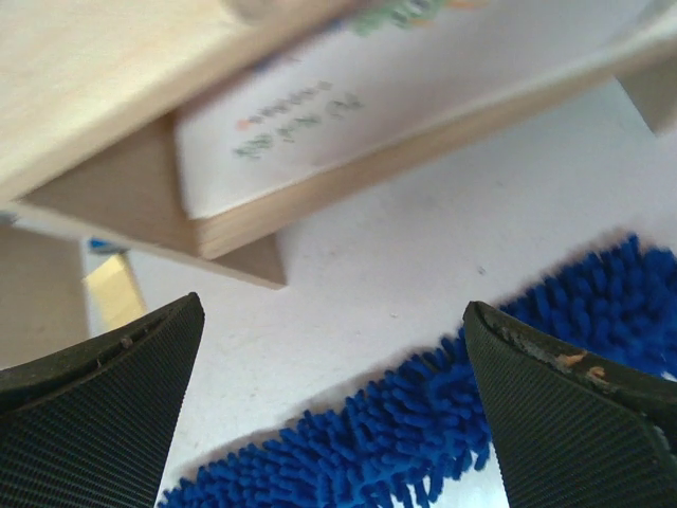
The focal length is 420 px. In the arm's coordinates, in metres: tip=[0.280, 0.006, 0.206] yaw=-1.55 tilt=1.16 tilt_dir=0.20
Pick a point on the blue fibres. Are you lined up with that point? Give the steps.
Blue fibres: pixel (423, 434)
Going straight down, the gripper lands at: (428, 339)
Offset right in the picture ≈ 0.000 m
Offset up in the picture ≈ -0.066 m
Picture right, in the arm's axes = (cos(yaw), sin(yaw)) = (cos(-1.55), sin(-1.55)) = (0.021, -1.000)
Picture up, in the arm's axes = (-sin(yaw), cos(yaw)) = (1.000, 0.021)
Move = offset right × picture right + offset up × picture up = 0.000 × (0.021, -1.000) + (-0.066) × (1.000, 0.021) = (-0.066, -0.001) m
Target = tip + move = (0.280, 0.006) + (-0.066, -0.001) = (0.214, 0.005) m
Length of the move = √((-0.066)² + (-0.001)²) = 0.066 m
Lined up (within 0.02 m)? 0.066 ≥ 0.02, so no
